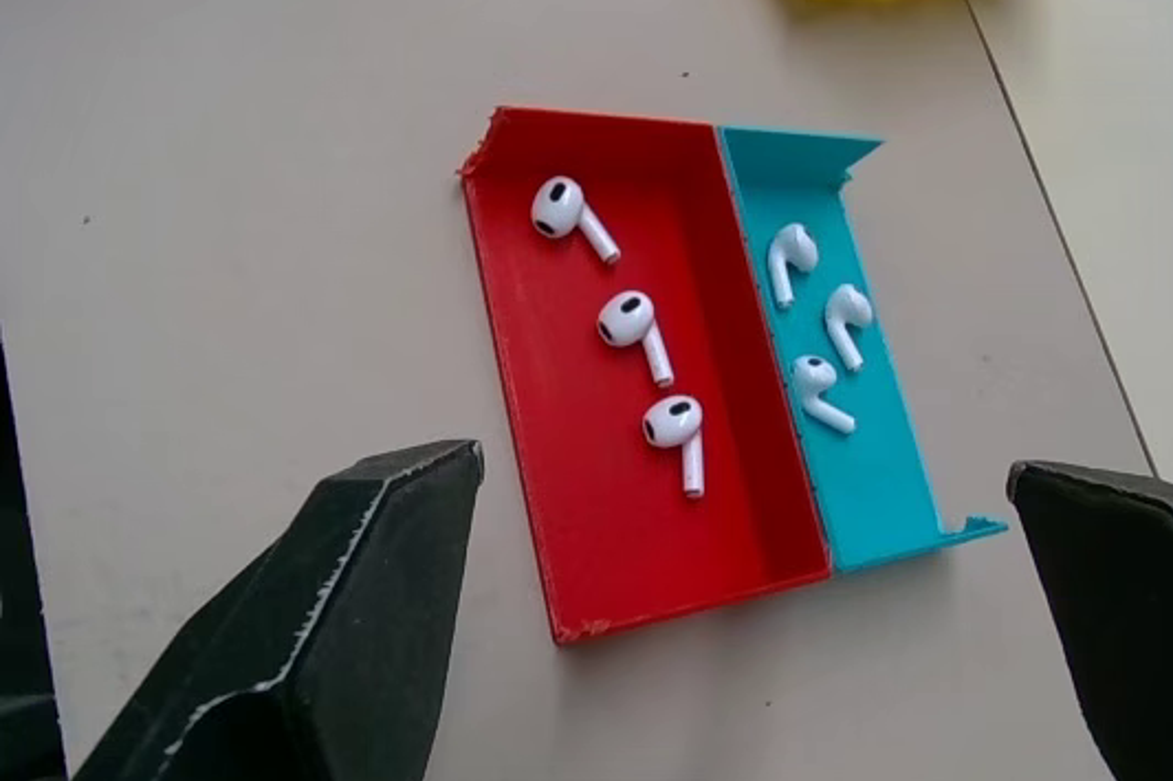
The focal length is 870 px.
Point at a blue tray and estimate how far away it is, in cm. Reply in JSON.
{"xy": [870, 458], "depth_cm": 29.5}
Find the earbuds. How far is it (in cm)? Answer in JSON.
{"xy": [650, 333], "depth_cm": 26.4}
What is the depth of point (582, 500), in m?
0.24
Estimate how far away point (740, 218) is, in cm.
26.4
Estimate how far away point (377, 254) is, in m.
0.24
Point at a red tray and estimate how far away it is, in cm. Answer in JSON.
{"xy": [522, 403], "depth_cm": 24.4}
